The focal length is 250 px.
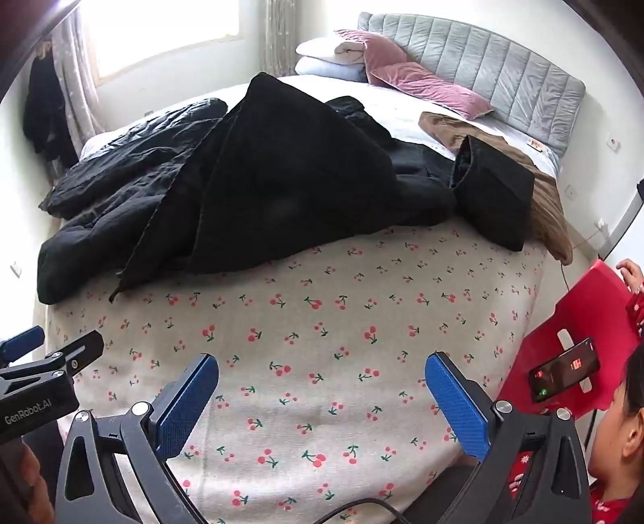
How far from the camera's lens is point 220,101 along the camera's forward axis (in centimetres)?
57.9

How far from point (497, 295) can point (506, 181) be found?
7.16 inches

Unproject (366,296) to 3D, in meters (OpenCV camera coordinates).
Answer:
(0.047, 0.016, 0.264)

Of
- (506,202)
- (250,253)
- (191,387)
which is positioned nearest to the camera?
(191,387)

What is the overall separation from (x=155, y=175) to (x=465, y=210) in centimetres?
53.7

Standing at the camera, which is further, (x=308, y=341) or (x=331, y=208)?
(x=331, y=208)

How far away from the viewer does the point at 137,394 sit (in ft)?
0.56

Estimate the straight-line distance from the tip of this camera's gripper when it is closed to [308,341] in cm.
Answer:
10.3

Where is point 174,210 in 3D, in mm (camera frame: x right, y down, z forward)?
(-153, -74, 216)

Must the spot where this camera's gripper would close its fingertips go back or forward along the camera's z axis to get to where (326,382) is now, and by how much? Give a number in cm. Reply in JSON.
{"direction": "forward", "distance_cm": 7.6}

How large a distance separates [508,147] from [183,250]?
91.5cm

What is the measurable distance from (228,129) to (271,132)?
0.211 ft

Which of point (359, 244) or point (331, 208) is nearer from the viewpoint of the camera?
point (331, 208)

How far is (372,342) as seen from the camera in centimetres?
23.2

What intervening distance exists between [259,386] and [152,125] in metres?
0.82

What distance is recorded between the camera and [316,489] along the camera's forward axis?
0.14 metres

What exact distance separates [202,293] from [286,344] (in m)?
0.11

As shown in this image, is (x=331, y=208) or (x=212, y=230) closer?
(x=212, y=230)

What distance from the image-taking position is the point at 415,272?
289mm

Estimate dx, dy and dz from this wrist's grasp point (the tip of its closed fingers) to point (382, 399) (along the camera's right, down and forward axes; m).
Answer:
(0.051, 0.066, 0.066)

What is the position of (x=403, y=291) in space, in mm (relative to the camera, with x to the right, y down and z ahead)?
(91, 10, 271)

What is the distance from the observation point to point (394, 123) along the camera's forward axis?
0.65 m

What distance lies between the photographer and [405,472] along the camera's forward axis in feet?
0.50

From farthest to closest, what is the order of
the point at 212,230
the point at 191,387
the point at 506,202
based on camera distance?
1. the point at 506,202
2. the point at 212,230
3. the point at 191,387

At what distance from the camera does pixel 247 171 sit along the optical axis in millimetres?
232

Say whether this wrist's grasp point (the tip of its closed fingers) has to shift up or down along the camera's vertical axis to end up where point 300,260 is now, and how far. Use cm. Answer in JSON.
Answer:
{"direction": "up", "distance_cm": 6.2}

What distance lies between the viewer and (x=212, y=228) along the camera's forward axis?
0.732ft
